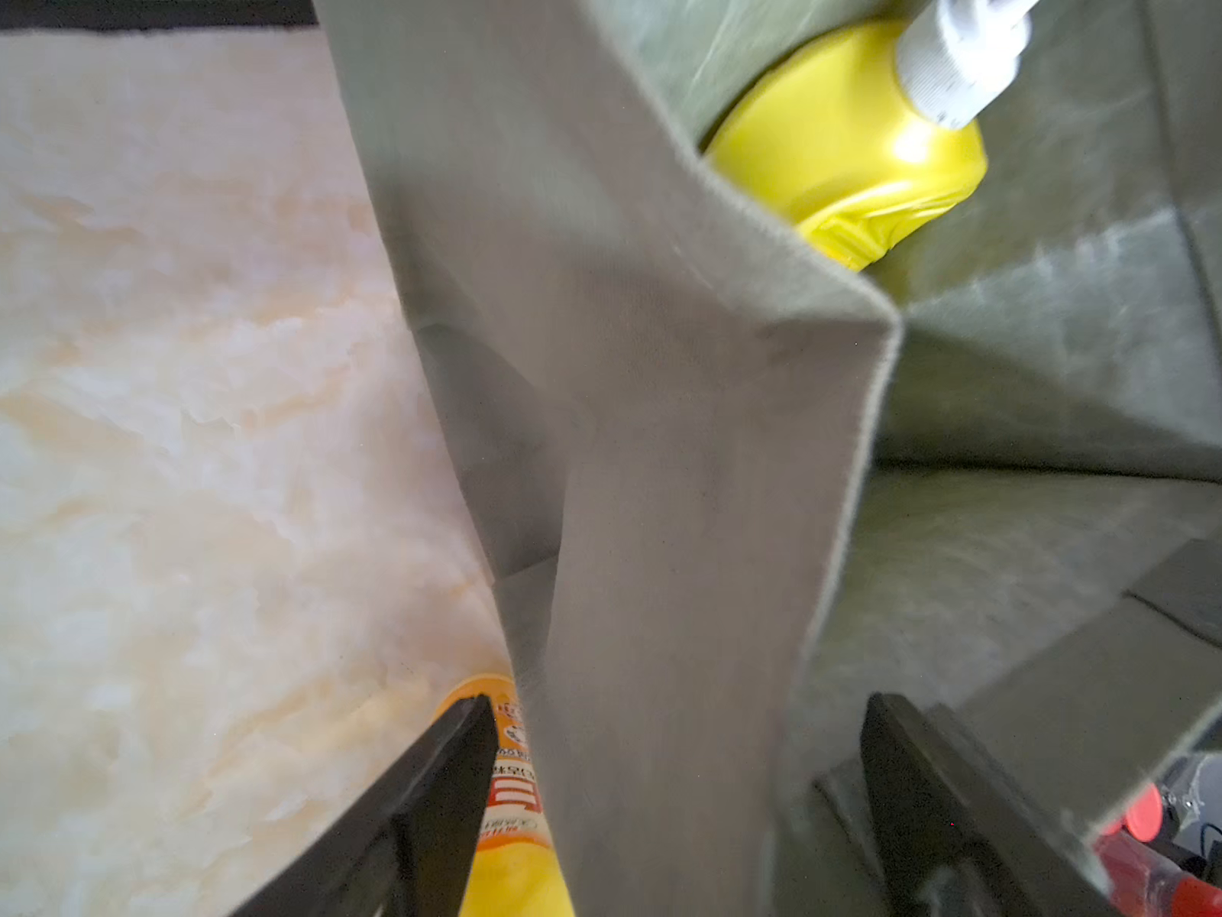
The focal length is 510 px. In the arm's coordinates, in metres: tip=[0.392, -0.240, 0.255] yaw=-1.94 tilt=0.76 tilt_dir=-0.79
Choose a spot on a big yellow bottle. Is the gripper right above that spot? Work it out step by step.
Big yellow bottle: at (848, 141)
Spot straight below the gripper: (535, 612)
Offset right in the image ≈ 0.079 m
Offset up in the image ≈ 0.165 m
Image right, in the arm's axes = (cos(yaw), sin(yaw)) = (cos(-1.94), sin(-1.94)) = (-0.361, -0.933)
Image up, in the arm's axes = (-sin(yaw), cos(yaw)) = (0.933, -0.361)
Move = offset right × image right + offset up × image up = 0.079 × (-0.361, -0.933) + 0.165 × (0.933, -0.361) = (0.125, -0.133) m
New position = tip + move = (0.392, -0.240) + (0.125, -0.133) = (0.517, -0.373) m
Length of the move = √(0.125² + (-0.133)²) = 0.183 m
Lined up (within 0.02 m)? 0.183 ≥ 0.02, so no
